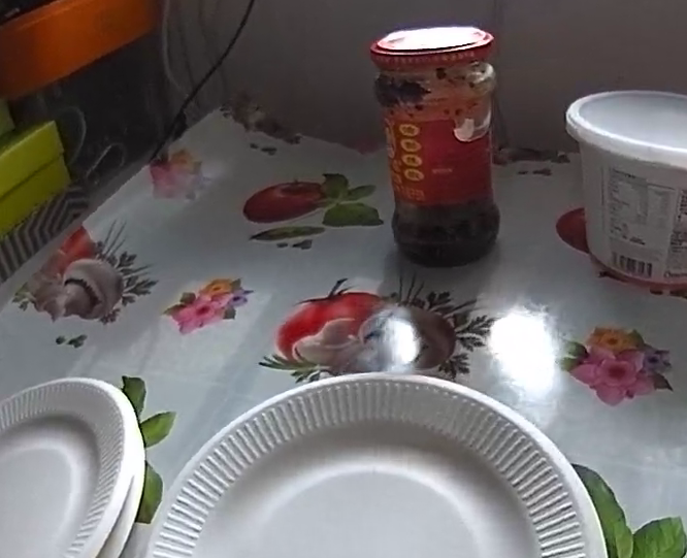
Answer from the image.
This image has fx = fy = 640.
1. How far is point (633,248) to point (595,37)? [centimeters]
approximately 24.0 cm
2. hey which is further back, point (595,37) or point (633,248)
point (595,37)
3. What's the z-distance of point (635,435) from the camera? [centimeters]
approximately 24.7 cm
